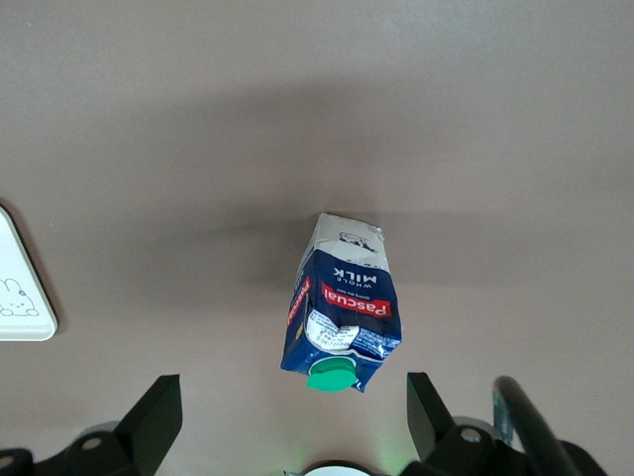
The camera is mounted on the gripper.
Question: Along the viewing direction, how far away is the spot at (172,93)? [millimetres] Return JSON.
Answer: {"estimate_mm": 391}

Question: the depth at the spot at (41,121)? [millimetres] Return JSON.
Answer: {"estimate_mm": 419}

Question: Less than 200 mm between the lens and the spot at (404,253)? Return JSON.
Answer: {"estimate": false}

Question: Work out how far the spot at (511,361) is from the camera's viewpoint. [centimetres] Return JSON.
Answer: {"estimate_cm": 49.8}

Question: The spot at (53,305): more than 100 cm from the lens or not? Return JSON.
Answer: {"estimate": false}

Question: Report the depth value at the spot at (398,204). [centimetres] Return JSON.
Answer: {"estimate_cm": 41.9}

